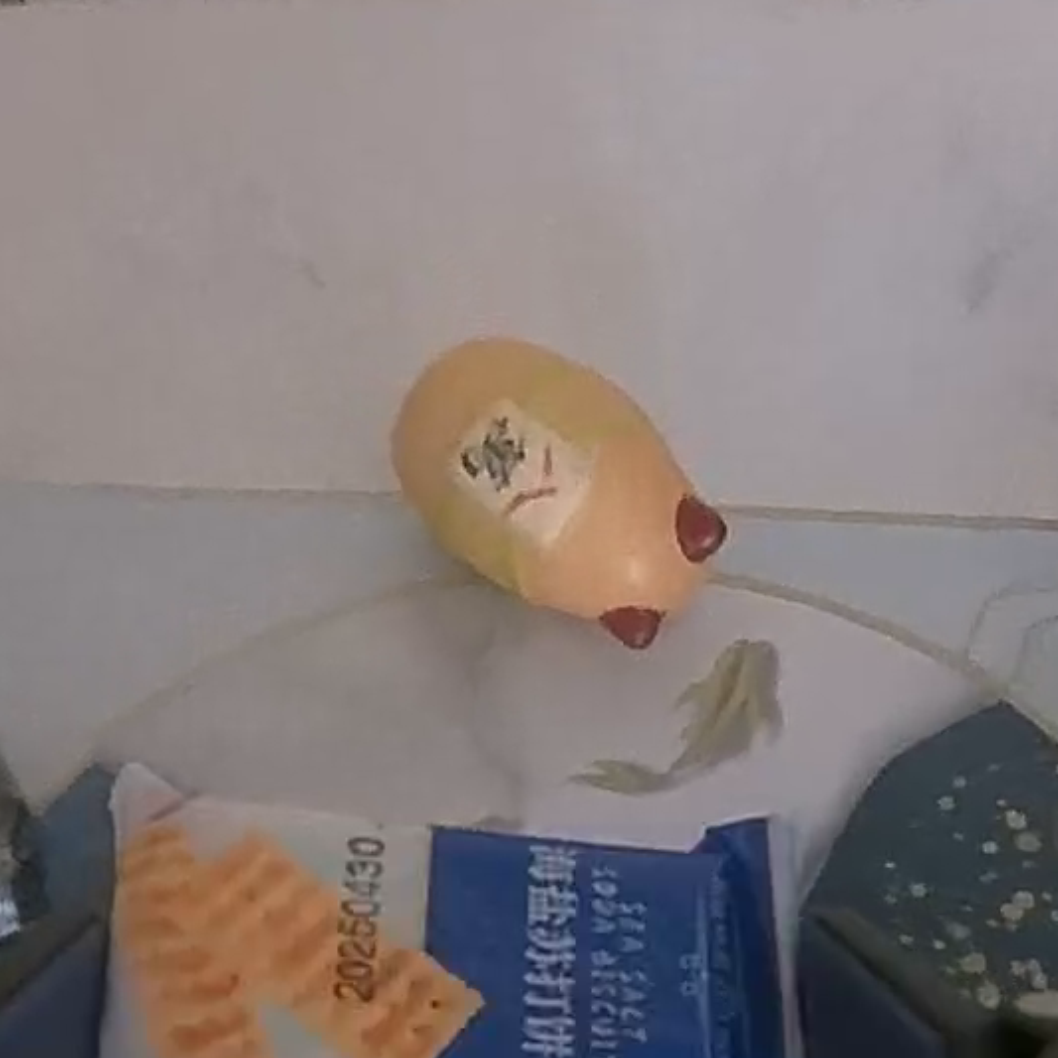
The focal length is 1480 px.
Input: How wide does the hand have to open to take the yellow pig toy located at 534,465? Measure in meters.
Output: I'd estimate 0.047 m.
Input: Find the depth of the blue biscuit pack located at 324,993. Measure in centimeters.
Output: That's 13.0 cm.
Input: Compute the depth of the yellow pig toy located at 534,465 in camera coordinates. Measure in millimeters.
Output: 292 mm, roughly.
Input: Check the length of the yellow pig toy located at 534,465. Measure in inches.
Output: It's about 2.9 in long.
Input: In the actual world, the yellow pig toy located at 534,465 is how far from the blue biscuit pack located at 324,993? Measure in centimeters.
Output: The distance is about 17.6 cm.
